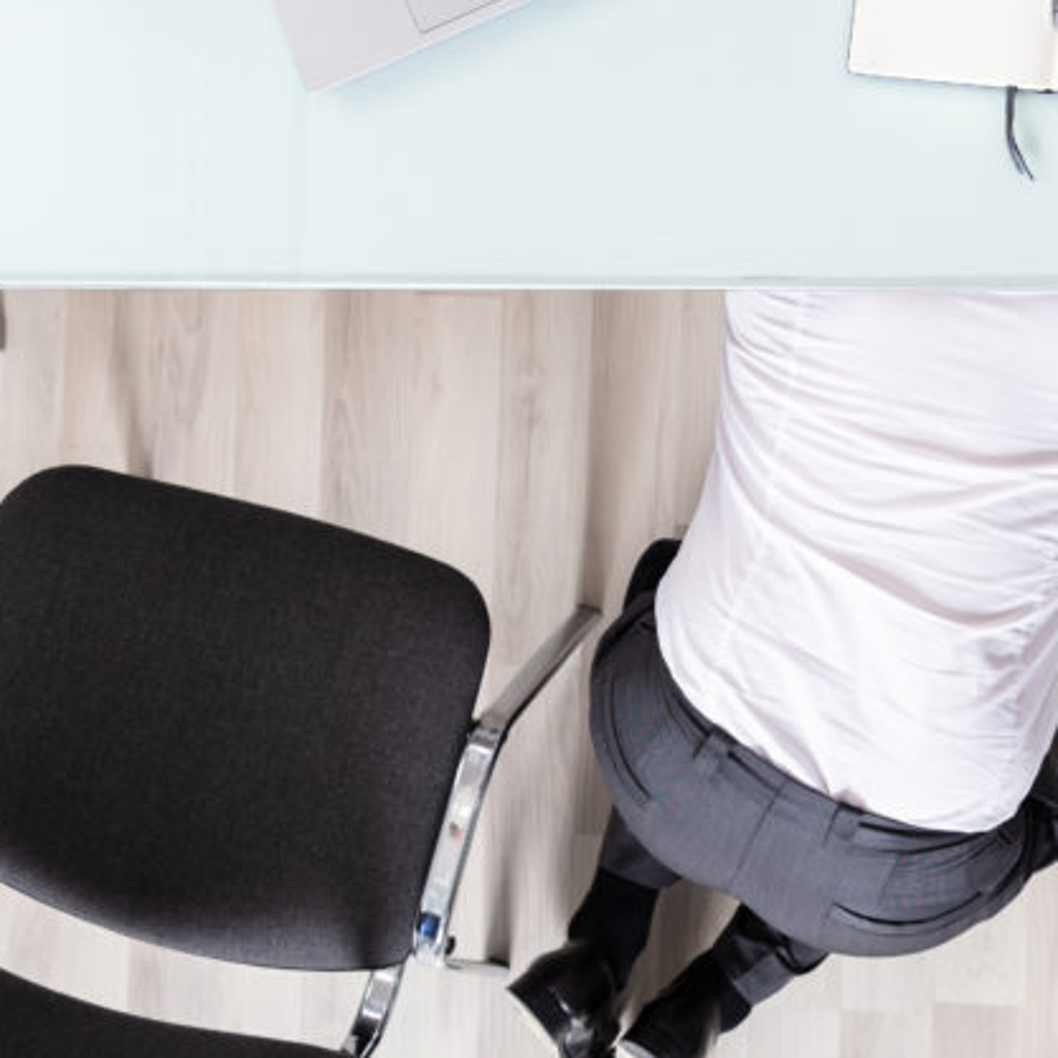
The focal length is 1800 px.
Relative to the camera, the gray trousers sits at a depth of 147 cm.
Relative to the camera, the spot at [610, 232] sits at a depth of 134 cm.
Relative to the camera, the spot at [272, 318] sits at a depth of 218 cm.
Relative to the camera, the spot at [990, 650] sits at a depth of 135 cm.
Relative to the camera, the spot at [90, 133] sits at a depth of 138 cm.
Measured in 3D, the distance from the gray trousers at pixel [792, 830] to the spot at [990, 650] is 24 cm.
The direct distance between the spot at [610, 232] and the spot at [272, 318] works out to 96 cm.
